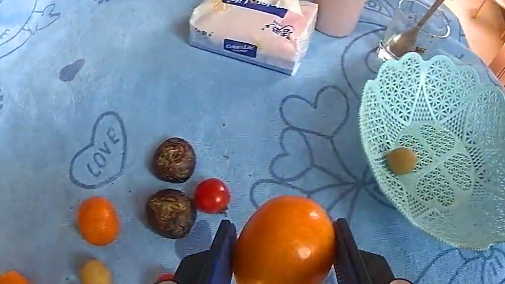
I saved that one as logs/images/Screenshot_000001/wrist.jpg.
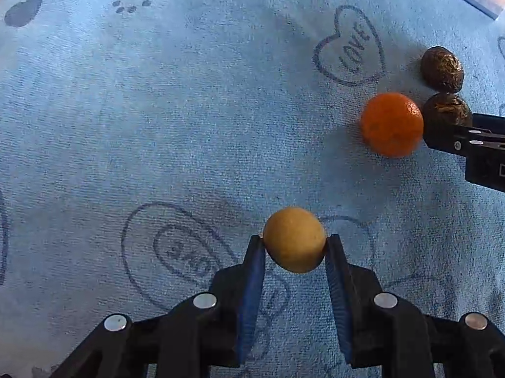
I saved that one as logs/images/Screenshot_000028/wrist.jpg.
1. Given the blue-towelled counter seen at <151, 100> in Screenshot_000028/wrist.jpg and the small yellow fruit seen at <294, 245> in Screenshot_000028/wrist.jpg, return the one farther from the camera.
The blue-towelled counter is further.
